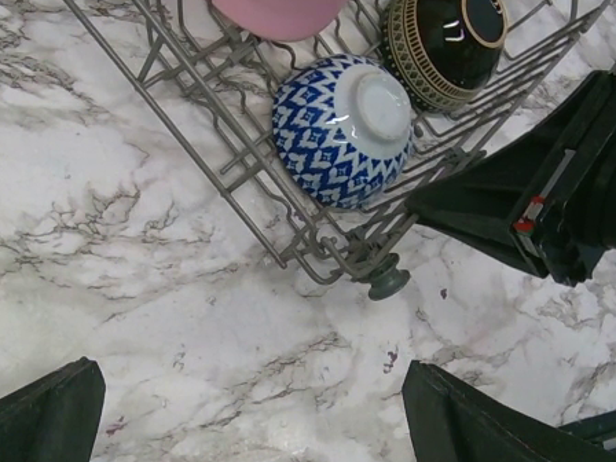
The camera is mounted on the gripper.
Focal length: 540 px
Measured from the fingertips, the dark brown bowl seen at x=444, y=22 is 382 millimeters away.
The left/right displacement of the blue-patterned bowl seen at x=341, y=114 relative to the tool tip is 51 millimeters right.
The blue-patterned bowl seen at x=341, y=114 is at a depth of 363 millimeters.
